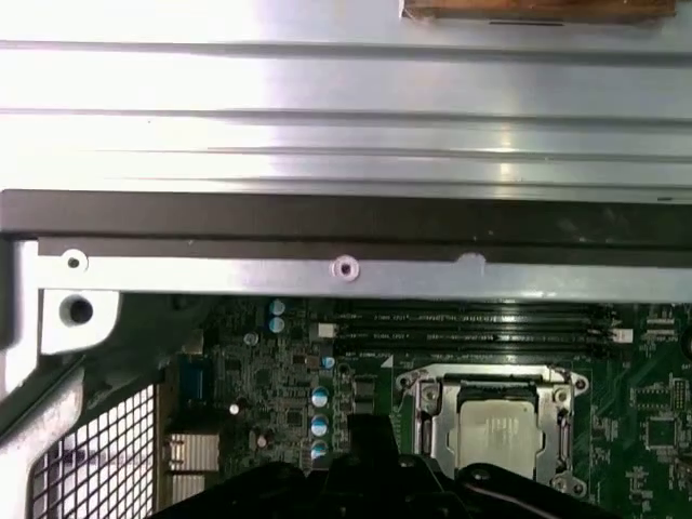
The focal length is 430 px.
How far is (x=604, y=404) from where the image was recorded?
228 mm

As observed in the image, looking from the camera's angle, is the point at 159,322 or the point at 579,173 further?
the point at 579,173

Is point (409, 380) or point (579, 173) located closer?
point (409, 380)

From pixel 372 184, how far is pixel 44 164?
19.3 centimetres

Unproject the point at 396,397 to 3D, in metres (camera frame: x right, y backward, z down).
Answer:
(0.028, -0.226, 0.070)

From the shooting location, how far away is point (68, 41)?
9.82 inches

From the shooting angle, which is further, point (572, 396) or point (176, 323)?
point (572, 396)

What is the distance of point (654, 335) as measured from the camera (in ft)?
0.750

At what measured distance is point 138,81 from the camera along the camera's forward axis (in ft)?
0.819

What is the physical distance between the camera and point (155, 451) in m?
0.190

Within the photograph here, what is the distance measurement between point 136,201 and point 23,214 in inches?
0.83

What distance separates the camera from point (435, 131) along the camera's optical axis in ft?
0.833

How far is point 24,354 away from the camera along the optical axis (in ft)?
0.262

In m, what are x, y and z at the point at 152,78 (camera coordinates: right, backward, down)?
(-0.112, -0.250, -0.109)

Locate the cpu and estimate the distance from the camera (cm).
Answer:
(497,431), 21.9 cm

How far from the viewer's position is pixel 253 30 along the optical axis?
25.0cm

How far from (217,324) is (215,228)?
16.0 centimetres

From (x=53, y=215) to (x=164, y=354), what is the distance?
0.089m
